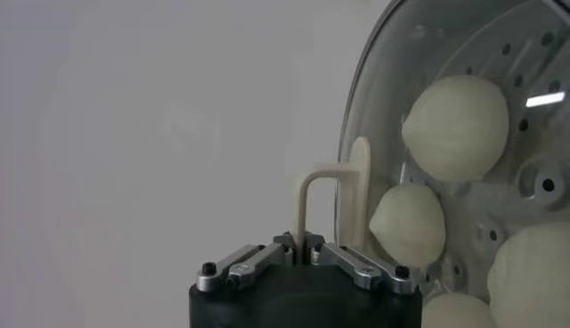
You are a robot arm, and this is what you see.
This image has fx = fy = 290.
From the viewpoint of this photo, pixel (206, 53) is 46.5 cm away.
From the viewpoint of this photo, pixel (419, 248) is 25.6 cm away.
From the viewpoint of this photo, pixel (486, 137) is 20.2 cm away.
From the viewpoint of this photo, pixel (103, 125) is 45.5 cm away.
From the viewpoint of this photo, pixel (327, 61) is 48.5 cm away.
